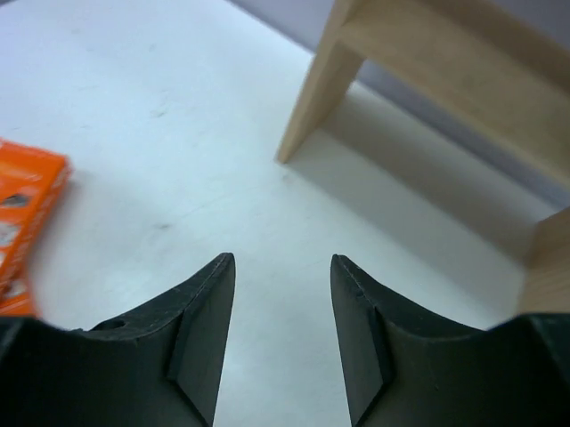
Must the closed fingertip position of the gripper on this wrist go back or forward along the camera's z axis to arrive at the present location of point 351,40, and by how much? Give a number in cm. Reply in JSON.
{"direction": "forward", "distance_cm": 15.5}

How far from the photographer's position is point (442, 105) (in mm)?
296

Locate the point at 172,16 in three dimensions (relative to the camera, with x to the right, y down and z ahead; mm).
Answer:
(-182, -322, 570)

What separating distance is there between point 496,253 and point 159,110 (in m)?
0.52

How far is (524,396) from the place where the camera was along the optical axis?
3.4cm

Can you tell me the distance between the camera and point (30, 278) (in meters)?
0.34

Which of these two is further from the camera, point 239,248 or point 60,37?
point 60,37

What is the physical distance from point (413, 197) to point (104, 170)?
41.6 cm

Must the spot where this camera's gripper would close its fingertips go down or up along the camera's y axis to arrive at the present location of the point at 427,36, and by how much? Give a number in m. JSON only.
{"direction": "up", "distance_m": 0.183}

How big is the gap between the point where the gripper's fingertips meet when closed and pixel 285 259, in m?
0.27

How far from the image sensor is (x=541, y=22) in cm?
42.4

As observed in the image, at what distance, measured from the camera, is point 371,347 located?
0.256ft

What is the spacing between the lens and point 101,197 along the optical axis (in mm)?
399

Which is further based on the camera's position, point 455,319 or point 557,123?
point 455,319

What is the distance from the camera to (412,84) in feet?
0.98

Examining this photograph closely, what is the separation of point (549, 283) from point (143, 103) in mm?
581

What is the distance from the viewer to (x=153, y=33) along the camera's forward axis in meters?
0.54

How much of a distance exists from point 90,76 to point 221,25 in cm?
23.5

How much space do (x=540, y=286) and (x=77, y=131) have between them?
2.042 feet

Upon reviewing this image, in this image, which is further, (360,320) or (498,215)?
(498,215)

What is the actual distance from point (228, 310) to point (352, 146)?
1.421ft

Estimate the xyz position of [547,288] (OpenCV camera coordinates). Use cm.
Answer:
(33.4, 9.7, 43.8)

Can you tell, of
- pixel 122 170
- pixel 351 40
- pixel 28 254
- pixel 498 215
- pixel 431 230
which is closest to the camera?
pixel 351 40

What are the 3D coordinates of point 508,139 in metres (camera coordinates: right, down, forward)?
(0.185, -0.060, 0.284)

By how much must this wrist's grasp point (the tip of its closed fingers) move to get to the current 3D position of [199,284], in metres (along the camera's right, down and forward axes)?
(-0.022, 0.003, -0.044)

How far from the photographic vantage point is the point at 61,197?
0.39 metres

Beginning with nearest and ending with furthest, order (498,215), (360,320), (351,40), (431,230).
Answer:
1. (360,320)
2. (351,40)
3. (431,230)
4. (498,215)
